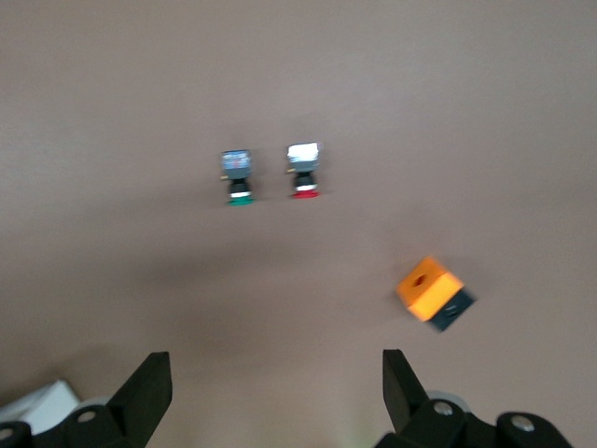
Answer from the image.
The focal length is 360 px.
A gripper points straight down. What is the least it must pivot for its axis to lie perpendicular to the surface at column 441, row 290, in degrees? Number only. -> 9
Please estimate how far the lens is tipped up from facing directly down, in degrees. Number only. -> 14
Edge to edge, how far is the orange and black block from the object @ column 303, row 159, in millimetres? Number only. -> 190
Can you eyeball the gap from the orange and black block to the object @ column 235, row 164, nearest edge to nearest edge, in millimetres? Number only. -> 261
